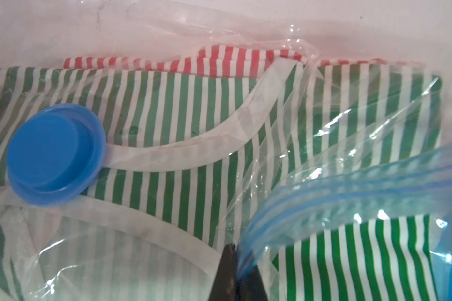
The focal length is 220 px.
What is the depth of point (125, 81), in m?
0.158
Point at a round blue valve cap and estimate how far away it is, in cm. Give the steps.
Location: (55, 149)
Opposite edges: (28, 120), (83, 189)
Apparent span = sqrt((83 - 28)^2 + (189 - 120)^2) = 88 px
Real span: about 4.5 cm
Distance = focal length * real span / apparent span = 220 * 4.5 / 88 = 11.2 cm
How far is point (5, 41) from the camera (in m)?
0.177
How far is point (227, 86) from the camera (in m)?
0.161
